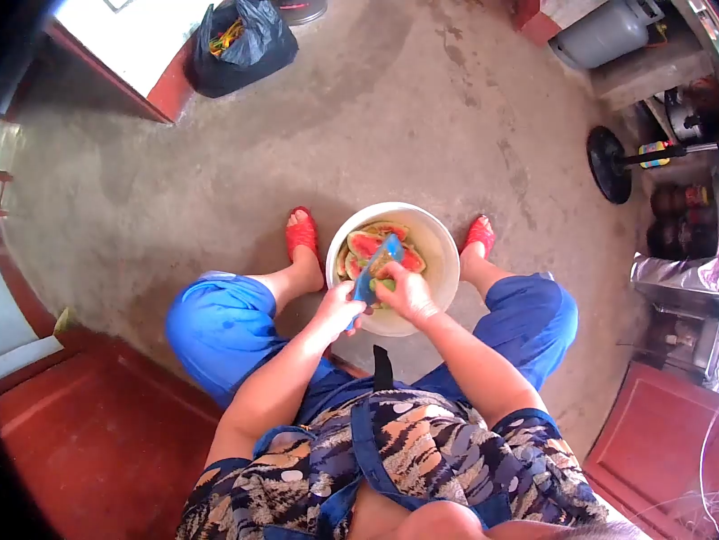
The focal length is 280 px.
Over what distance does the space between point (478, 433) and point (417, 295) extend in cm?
25.5

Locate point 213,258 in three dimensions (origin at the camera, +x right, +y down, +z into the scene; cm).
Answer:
(-45.3, -3.6, 76.6)

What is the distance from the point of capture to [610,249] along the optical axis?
0.943 m

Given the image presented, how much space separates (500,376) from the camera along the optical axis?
32.9 cm

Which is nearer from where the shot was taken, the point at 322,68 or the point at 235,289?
the point at 235,289

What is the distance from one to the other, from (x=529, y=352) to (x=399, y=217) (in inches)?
19.15

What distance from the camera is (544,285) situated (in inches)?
16.76

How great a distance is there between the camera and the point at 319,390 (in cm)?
42.2

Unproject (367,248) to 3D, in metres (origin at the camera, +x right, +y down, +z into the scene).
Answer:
(0.020, -0.053, 0.676)

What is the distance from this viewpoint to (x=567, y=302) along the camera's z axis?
0.361m

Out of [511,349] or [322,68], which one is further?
[322,68]

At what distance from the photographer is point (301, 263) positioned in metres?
0.652

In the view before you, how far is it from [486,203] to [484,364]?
2.044ft

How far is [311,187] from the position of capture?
75.5cm

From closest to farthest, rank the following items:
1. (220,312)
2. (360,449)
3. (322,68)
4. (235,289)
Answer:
(360,449), (220,312), (235,289), (322,68)

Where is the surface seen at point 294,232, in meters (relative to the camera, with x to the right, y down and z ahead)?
(-0.172, -0.099, 0.710)

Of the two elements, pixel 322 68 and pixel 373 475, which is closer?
pixel 373 475

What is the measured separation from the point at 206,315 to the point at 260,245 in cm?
44.0

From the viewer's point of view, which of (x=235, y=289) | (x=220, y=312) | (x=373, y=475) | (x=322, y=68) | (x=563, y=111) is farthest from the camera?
(x=563, y=111)

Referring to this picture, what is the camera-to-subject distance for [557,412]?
1.023 metres

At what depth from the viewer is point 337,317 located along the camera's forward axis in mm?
436

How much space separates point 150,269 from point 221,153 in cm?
46.8

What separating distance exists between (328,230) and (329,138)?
0.904 feet
